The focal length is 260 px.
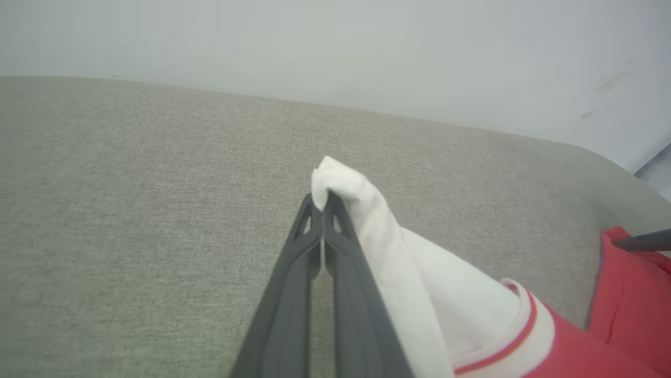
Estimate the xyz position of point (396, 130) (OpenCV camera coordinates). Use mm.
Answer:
(79, -64, 334)

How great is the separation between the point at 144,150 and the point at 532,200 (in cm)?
38.0

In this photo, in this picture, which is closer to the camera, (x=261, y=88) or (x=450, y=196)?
(x=450, y=196)

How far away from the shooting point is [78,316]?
4.62 inches

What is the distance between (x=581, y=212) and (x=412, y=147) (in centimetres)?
20.1

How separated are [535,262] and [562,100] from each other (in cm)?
63.7

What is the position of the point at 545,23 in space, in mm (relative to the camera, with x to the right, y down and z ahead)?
(421, -313, 492)

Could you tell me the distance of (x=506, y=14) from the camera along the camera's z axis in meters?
0.471

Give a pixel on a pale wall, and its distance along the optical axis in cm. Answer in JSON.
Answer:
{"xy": [367, 48], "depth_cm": 47.6}

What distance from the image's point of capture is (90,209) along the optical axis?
16.0cm

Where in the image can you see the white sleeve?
(335,180)

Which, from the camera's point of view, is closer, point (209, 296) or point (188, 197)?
point (209, 296)

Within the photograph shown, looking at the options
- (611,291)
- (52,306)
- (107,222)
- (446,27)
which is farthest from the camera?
(446,27)

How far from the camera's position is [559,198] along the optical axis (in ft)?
0.956

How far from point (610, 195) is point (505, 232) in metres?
0.249

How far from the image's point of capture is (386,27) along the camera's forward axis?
18.00 inches

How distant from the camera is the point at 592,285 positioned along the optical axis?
20.2 cm

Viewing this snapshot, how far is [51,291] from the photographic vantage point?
0.400 feet

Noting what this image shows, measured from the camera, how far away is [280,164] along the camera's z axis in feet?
0.755
